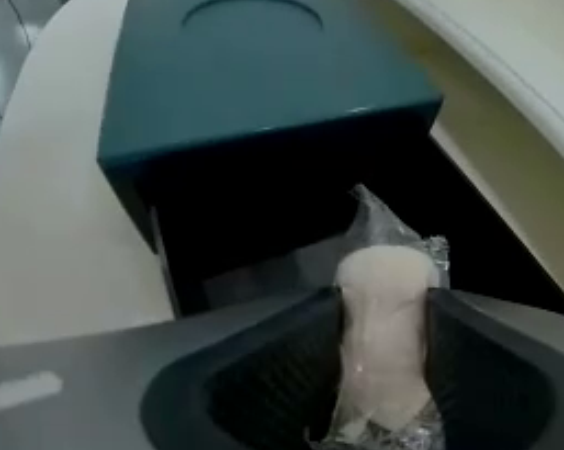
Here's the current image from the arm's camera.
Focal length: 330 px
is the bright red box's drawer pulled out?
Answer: yes, but the box is dark teal, not red
Estimate the distance that separates the spot at (494, 102) and the box seen at (260, 75).
Answer: around 130 mm
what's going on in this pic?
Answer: A gripper is holding a pale item in clear plastic wrap in front of a dark teal box with its black drawer open, on a whitish surface.
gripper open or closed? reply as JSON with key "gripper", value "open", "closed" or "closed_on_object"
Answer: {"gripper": "closed_on_object"}
